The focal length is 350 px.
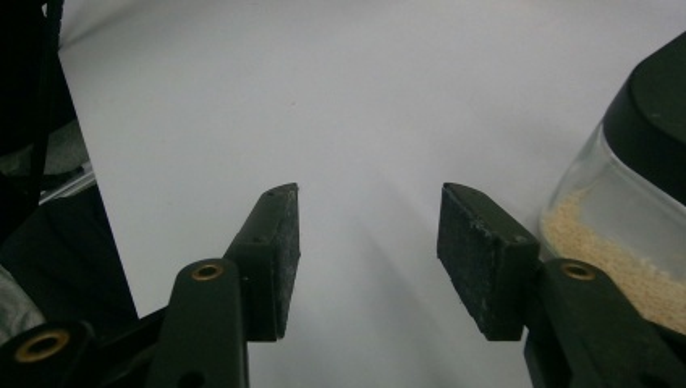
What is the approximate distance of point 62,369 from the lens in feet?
0.162

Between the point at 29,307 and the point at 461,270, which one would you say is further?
the point at 29,307

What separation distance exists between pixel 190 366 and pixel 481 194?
77mm

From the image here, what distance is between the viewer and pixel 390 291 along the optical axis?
0.153 meters

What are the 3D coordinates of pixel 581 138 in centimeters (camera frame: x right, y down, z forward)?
(11.7, -2.7, 17.0)

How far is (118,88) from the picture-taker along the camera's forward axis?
0.881ft

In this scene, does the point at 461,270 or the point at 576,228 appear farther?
the point at 576,228

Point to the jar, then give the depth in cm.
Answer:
(623,243), 14.2 cm

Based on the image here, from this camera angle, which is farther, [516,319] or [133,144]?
[133,144]

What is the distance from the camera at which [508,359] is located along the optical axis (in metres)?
0.131

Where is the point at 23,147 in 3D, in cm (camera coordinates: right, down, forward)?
(-109.7, -15.7, 120.2)

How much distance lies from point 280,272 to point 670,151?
89 millimetres

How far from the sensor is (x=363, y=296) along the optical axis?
155 mm

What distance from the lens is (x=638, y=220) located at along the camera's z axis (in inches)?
5.73

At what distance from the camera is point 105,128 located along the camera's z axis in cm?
24.9

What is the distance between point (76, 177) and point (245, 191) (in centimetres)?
128.2

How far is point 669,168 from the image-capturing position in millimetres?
78

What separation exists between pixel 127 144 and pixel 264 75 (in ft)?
0.340
